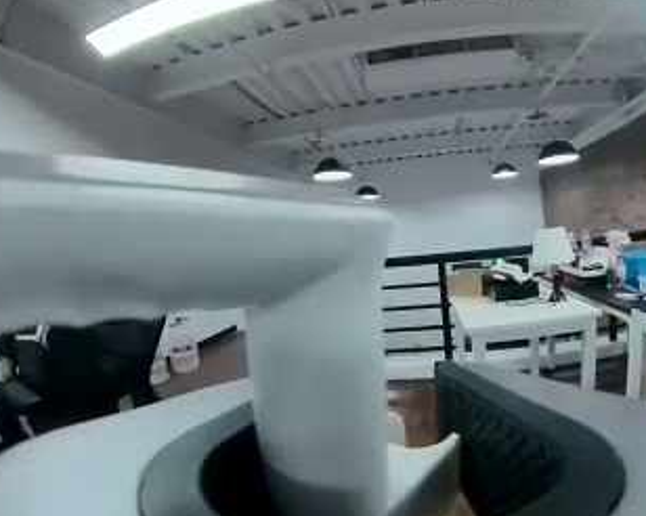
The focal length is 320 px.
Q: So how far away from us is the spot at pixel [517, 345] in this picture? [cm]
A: 245.8
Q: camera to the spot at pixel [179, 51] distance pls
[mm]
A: 2552
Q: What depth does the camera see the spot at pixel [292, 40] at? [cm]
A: 233.4
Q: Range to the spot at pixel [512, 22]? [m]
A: 1.758
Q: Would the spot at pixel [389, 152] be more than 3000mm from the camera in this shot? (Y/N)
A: Y
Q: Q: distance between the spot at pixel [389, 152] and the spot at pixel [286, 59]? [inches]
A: 131.9
